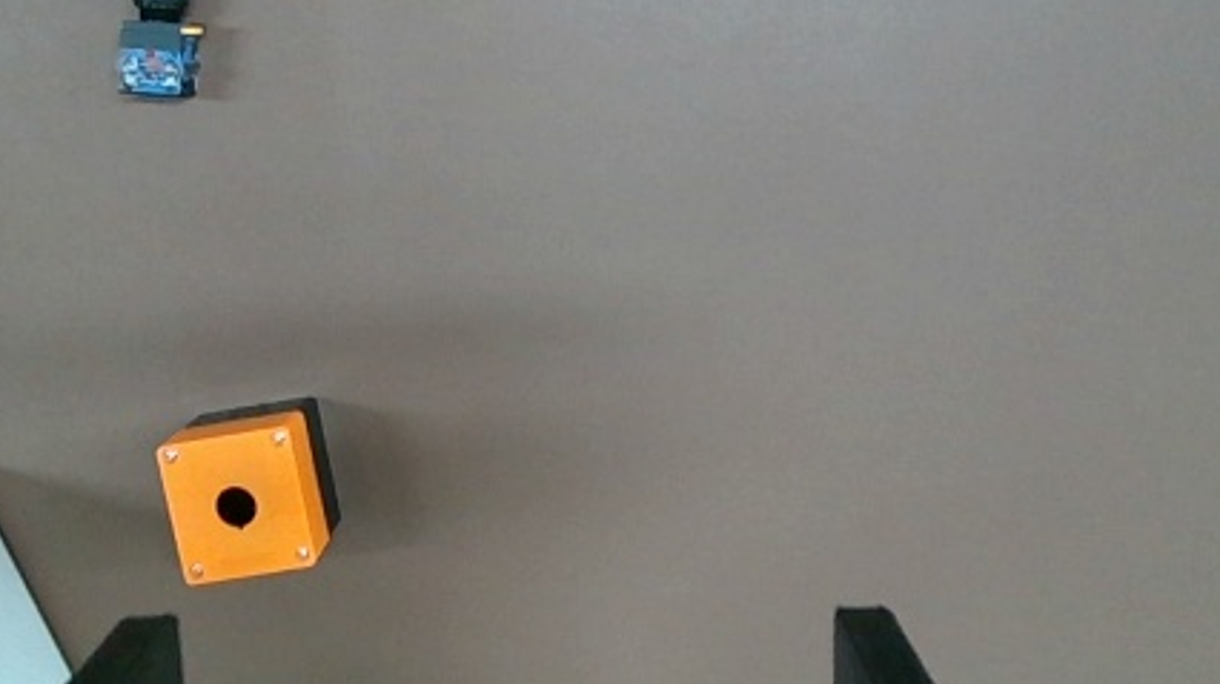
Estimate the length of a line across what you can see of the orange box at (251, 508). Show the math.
Actual size ≈ 8.9 cm
Edge pixels: (235, 409), (262, 573)
Size in pixels = √((262 − 235)² + (573 − 409)²) = 166 px
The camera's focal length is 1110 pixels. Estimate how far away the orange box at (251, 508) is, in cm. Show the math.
Depth = focal length × actual size / size in pixels = 1110 × 8.9 / 166 = 59.5 cm
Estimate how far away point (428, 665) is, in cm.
65.9
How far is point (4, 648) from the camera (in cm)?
60.7
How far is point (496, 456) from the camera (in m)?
0.64
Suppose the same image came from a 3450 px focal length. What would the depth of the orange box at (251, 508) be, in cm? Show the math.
Depth = focal length × actual size / size in pixels = 3450 × 8.9 / 166 = 185.0 cm
